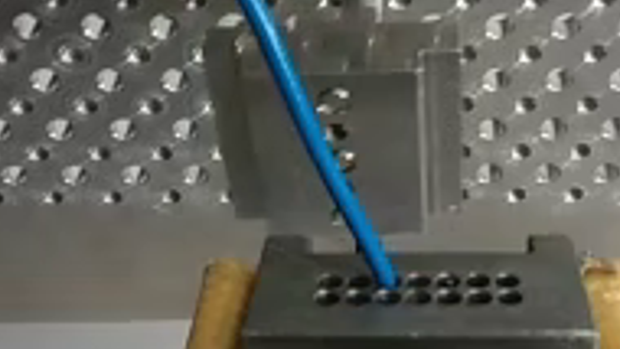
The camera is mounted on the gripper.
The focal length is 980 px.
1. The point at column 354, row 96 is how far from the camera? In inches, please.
The depth is 6.6 in.
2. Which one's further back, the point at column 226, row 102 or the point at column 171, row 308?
I'd go with the point at column 171, row 308.
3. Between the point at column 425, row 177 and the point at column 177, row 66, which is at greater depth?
The point at column 177, row 66 sits farther back.
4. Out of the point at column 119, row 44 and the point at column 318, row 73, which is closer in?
The point at column 318, row 73, I think.
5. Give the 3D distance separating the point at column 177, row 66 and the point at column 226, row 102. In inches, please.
Just about 5.3 in.
